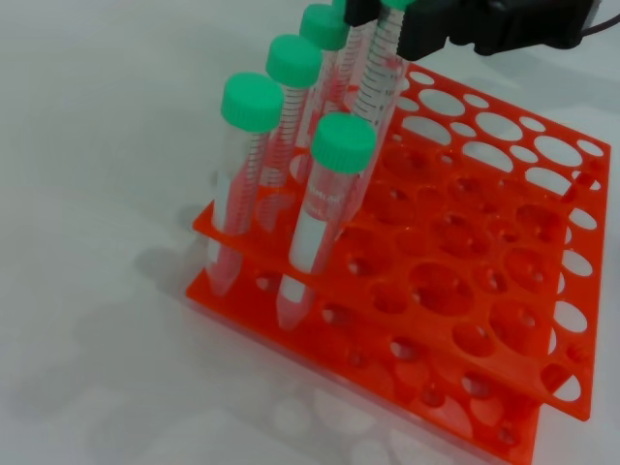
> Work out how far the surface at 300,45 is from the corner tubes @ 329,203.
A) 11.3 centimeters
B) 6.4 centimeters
B) 6.4 centimeters
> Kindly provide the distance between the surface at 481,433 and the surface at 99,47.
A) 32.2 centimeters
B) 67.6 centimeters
A) 32.2 centimeters
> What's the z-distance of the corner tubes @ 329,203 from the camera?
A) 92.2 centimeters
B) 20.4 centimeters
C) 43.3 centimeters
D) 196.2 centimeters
B) 20.4 centimeters
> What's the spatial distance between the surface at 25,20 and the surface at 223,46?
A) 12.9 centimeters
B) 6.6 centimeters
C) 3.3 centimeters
A) 12.9 centimeters
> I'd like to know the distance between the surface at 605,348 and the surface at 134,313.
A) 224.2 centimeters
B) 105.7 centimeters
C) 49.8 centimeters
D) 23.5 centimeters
D) 23.5 centimeters
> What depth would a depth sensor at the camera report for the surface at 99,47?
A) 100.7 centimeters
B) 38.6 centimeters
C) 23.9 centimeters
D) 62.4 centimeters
B) 38.6 centimeters
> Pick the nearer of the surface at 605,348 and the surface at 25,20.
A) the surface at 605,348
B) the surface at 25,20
A) the surface at 605,348
